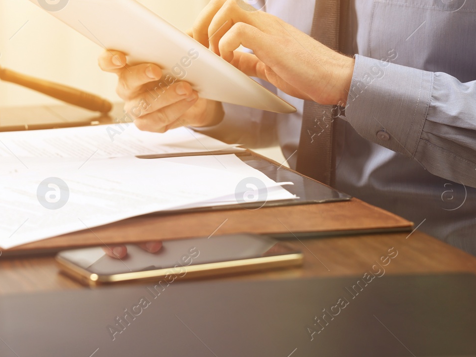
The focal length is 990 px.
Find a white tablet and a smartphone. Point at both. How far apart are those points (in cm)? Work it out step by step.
White tablet: pixel (147, 40), depth ≈ 73.6 cm
Smartphone: pixel (180, 260), depth ≈ 55.2 cm
Gap in the image plane ≈ 13.5 cm
Depth gap = 73.6 - 55.2 = 18.4 cm
Total distance = sqrt(gap in the image plane^2 + depth gap^2) = sqrt(13.5^2 + 18.4^2) = 22.8 cm
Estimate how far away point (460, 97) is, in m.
0.735
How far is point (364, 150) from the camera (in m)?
0.863
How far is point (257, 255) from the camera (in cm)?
55.4
